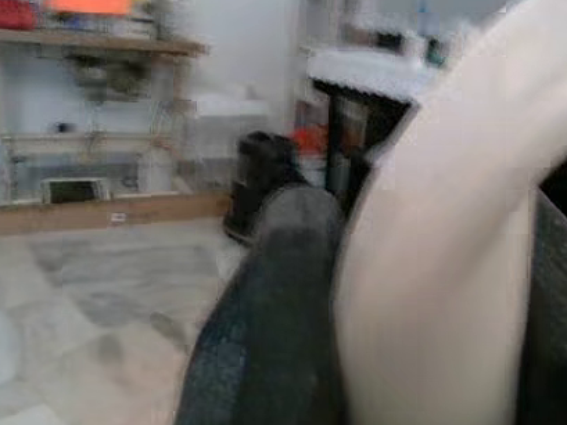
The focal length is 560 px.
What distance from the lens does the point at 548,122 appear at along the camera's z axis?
77 millimetres

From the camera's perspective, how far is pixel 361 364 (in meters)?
0.067

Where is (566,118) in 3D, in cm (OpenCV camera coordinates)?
(4.0, -1.3, 7.7)

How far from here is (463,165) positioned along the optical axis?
0.079 m

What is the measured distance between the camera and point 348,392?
2.61 inches

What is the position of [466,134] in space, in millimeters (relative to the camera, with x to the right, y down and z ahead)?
(27, -11, 80)

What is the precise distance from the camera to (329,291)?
0.076 metres

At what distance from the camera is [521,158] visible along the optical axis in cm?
7.8

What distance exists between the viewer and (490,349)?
0.219 feet

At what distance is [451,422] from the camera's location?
0.063 m

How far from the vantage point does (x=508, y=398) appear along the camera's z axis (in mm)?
64
